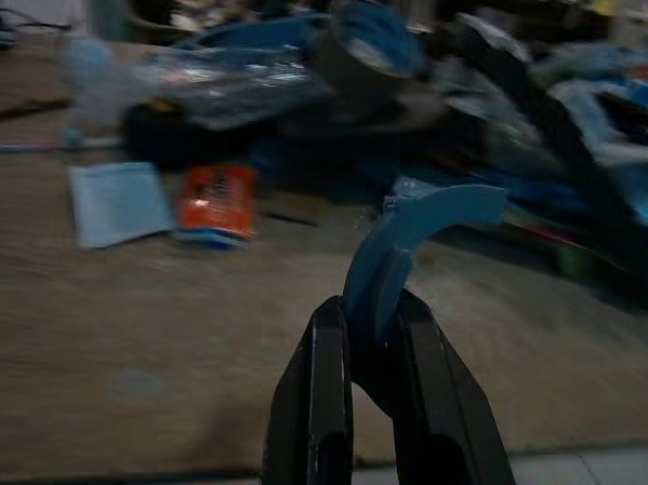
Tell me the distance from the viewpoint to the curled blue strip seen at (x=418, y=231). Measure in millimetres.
It's 91 millimeters away.

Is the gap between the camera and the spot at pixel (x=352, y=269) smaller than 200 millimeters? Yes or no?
Yes

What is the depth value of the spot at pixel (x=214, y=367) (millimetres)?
I'd say 210 millimeters.

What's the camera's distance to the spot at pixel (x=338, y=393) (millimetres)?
I'd say 70 millimeters.

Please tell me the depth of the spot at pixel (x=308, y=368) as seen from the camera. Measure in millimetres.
Maybe 76 millimeters.

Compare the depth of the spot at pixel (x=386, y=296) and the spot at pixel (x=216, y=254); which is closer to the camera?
The spot at pixel (x=386, y=296) is nearer the lens.

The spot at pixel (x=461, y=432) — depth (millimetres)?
I'd say 66 millimeters.

